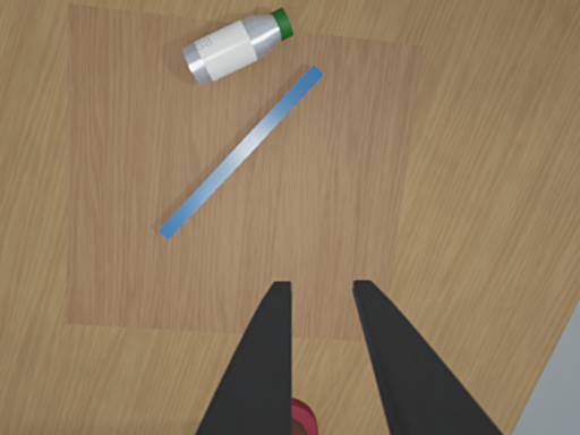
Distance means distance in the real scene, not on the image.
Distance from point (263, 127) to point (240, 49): 3 in
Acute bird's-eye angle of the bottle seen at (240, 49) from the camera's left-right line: 25°
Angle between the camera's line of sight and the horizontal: 79°
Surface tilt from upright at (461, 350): 90°
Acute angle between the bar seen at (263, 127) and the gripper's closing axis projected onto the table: 45°
